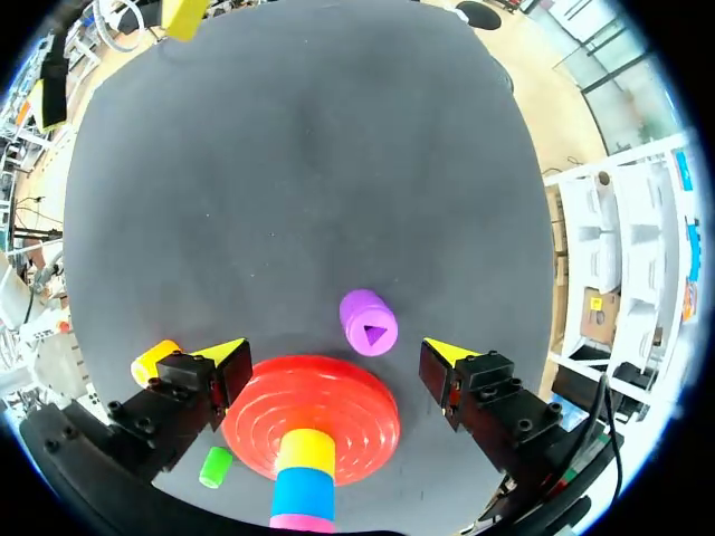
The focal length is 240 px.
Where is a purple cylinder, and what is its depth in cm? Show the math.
Position in the image: (369, 321)
Opposite edges: (345, 333), (390, 310)
Apparent size = √((390 − 345)² + (333 − 310)²) = 51 px
Physical size ≈ 2.9 cm
Depth = focal length × physical size / apparent size = 240 × 2.9 / 51 = 13.6 cm
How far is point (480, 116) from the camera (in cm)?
18.3
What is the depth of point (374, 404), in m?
0.161
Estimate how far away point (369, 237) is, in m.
0.182
